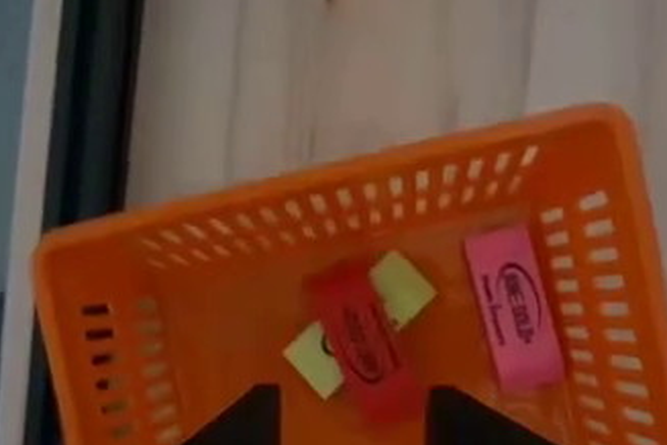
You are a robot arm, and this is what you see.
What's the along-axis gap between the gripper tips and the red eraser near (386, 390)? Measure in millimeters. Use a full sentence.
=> Counting only the direction the gripper points, the red eraser near (386, 390) is ahead of the jaw tips by 83 mm.
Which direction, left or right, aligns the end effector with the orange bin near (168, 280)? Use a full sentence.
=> Relative to the gripper, the orange bin near (168, 280) is on the left.
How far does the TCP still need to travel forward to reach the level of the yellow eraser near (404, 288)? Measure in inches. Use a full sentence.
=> The forward offset of the yellow eraser near (404, 288) from the gripper's fingertips along the gripper's axis is 3.8 in.
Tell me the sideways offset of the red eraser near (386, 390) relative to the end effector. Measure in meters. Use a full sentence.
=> Lining my fingers up with the red eraser near (386, 390) takes a sideways move of 0.014 m right.
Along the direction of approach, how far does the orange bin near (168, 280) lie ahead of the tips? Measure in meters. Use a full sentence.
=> Measured along the approach axis, the fingertips are short of the orange bin near (168, 280) by 0.108 m.
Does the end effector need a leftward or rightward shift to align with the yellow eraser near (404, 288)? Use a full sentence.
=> To line up with the yellow eraser near (404, 288), the gripper must shift right.
